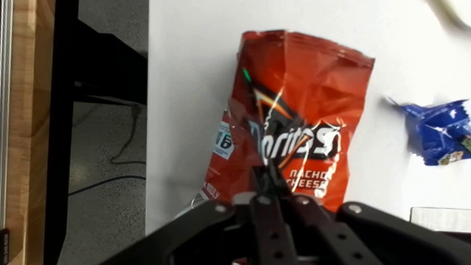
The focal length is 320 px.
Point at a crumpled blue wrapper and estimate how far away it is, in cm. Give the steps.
Location: (438, 133)
Edge pixels: (437, 105), (440, 164)
Apparent span = √((440 - 437)² + (164 - 105)²) = 59 px
Real span ≈ 4.2 cm
Depth = focal length × real span / apparent span = 320 × 4.2 / 59 = 22.8 cm
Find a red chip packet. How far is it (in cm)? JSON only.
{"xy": [316, 103], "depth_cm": 16.3}
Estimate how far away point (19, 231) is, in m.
0.326
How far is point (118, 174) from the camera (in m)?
1.209
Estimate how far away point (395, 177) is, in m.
0.232
